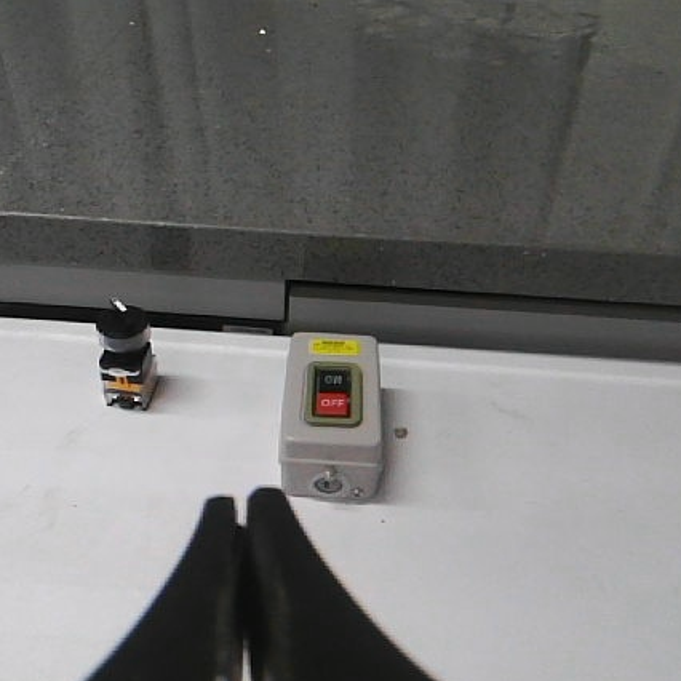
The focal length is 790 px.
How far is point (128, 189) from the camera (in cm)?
57.9
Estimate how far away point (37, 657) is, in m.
0.395
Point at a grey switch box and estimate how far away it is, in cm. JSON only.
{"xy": [330, 435], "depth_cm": 44.3}
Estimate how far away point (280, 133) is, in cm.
65.3
